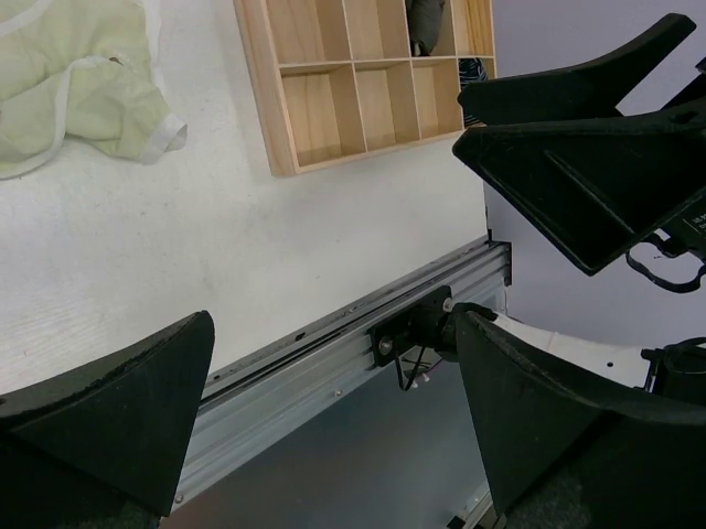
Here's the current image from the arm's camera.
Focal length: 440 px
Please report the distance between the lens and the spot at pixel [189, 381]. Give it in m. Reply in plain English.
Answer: The camera is 0.127 m from the spot at pixel [189, 381].
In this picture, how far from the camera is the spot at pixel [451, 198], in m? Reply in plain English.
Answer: Looks like 0.763 m.
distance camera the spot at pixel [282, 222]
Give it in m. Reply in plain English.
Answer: Depth: 0.534 m.
